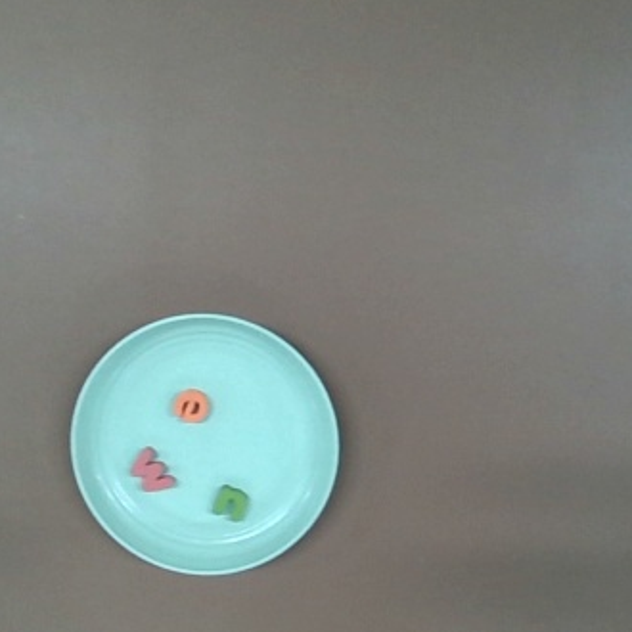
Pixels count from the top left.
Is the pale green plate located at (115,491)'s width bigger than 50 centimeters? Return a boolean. false
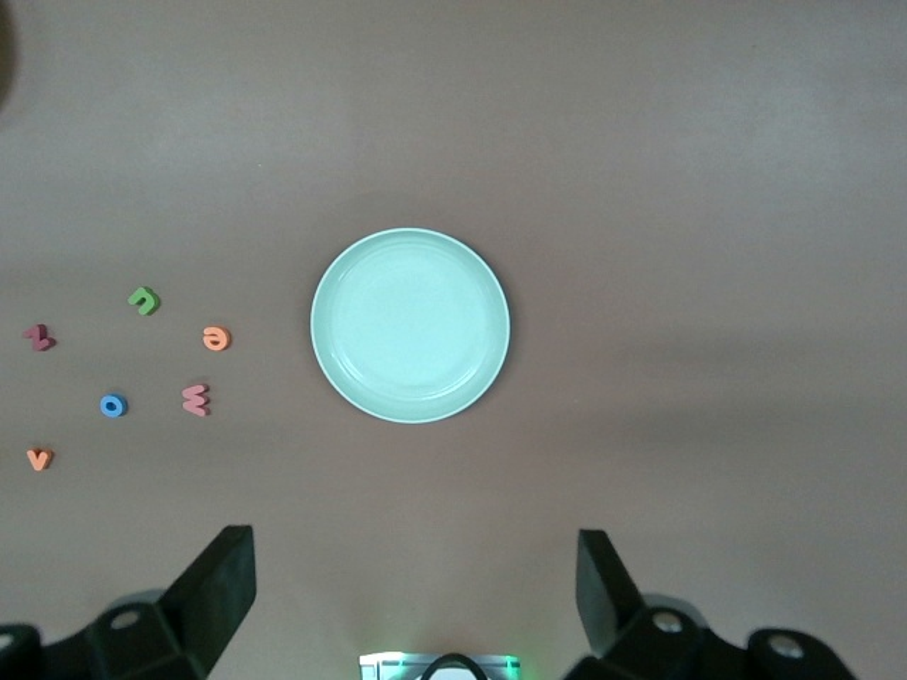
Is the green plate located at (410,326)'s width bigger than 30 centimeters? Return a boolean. false
